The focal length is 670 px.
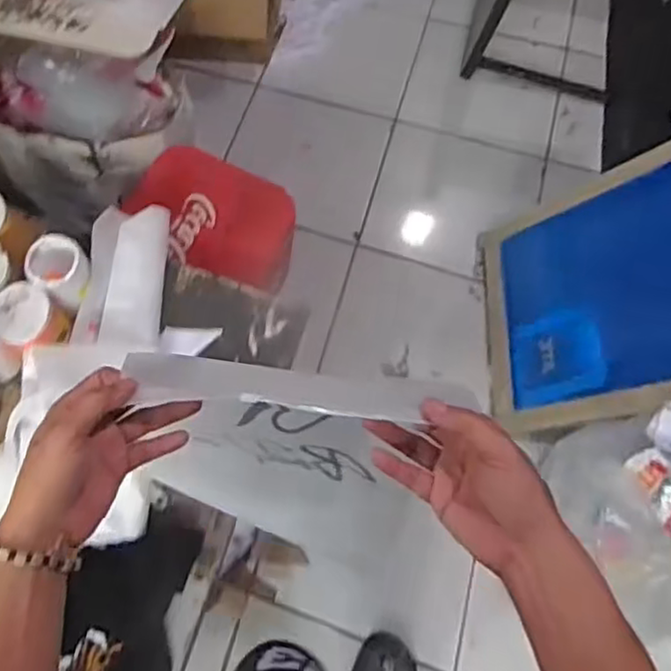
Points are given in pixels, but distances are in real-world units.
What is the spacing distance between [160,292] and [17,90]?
0.581 meters

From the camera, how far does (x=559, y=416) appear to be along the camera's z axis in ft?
4.579

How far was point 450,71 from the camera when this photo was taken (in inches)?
72.45

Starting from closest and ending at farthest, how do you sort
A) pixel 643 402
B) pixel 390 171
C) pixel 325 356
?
pixel 643 402 → pixel 325 356 → pixel 390 171

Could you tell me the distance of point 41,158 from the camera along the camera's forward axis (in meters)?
1.278

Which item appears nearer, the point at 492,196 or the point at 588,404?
the point at 588,404

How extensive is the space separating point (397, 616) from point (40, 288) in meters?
0.915

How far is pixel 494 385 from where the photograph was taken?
61.09 inches

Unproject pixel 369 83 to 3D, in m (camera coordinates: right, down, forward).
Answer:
(0.092, -0.710, 1.815)

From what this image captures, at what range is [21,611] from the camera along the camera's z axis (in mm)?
454

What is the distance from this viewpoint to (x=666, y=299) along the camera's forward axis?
125.7 cm

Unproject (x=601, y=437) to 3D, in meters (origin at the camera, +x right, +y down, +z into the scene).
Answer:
(0.412, 0.145, 1.213)

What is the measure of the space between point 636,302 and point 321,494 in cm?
69.6

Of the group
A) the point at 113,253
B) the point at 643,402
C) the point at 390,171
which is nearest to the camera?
the point at 113,253

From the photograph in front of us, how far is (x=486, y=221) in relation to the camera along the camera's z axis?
65.97 inches

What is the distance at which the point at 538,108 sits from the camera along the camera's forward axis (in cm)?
184.2

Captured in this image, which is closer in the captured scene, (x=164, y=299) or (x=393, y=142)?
(x=164, y=299)

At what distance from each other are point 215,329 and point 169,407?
608 mm

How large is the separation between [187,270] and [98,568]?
49.2 centimetres

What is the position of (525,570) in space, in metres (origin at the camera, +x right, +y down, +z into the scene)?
(0.119, 0.147, 0.508)

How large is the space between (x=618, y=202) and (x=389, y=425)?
0.988m

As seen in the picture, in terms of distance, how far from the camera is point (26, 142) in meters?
1.252

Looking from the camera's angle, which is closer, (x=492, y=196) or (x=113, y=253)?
(x=113, y=253)
